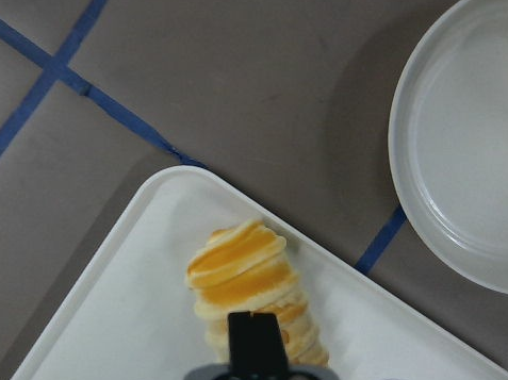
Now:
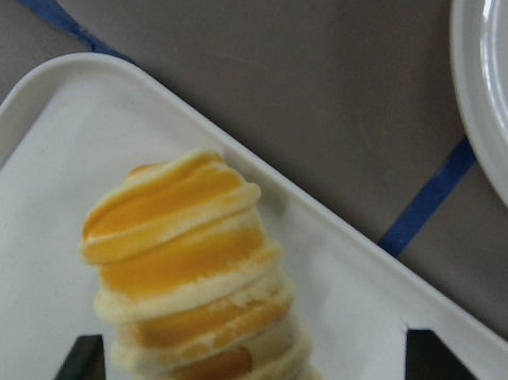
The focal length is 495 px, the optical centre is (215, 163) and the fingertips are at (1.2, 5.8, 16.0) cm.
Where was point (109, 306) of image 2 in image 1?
[206, 311]
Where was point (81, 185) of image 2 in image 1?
[176, 241]
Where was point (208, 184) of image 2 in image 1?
[258, 240]
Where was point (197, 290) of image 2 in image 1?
[257, 299]
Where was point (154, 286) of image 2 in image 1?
[234, 299]
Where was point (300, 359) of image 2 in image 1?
[314, 336]
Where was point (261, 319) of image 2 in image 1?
[292, 314]
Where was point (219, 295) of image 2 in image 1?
[269, 302]
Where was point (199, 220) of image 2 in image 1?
[256, 261]
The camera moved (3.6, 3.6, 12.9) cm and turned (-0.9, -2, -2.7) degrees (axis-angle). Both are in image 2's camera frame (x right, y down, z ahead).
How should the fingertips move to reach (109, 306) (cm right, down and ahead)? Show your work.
Same point in image 1: (206, 311)
Lens distortion: small
Without the rotation = (206, 311) rotated by (0.9, 2, 2.7) degrees = (217, 302)
Shift in x = 217 - 109 = 108 px
Pixels from centre = 217 - 215 = 2 px
Depth = (focal length · move right - pixels from centre · move ahead) / shift = (495 · 3.6 - 2 · 12.9) / 108 = (1782 - 25.8) / 108 = 1756.2 / 108 = 16.3 cm
Right of the camera = (x - centre x) · depth / focal length = (109 - 215) · 16.3 / 495 = -3.5 cm
Down from the camera = (y - centre y) · depth / focal length = (306 - 163) · 16.3 / 495 = 4.7 cm
From the fingertips = (right, down, depth) - fingertips = (-3.5, 4.7, 16.3) - (1.2, 5.8, 16.0) = (-4.7, -1.1, 0.3) cm
Would closing now pinch that exact spot? maybe
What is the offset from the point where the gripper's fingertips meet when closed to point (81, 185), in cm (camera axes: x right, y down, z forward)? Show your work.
Same point in image 1: (176, 241)
Lens distortion: small
Without the rotation = (176, 241) rotated by (0.9, 2, 2.7) degrees = (190, 231)
Shift in x = 190 - 81 = 109 px
Pixels from centre = 190 - 215 = -25 px
Depth = (focal length · move right - pixels from centre · move ahead) / shift = (495 · 3.6 - (-25) · 12.9) / 109 = (1782 - (-322.5)) / 109 = 2104.5 / 109 = 19.3 cm
Right of the camera = (x - centre x) · depth / focal length = (81 - 215) · 19.3 / 495 = -5.2 cm
Down from the camera = (y - centre y) · depth / focal length = (185 - 163) · 19.3 / 495 = 0.9 cm
From the fingertips = (right, down, depth) - fingertips = (-5.2, 0.9, 19.3) - (1.2, 5.8, 16.0) = (-6.4, -4.9, 3.3) cm
Would closing now pinch that exact spot? no
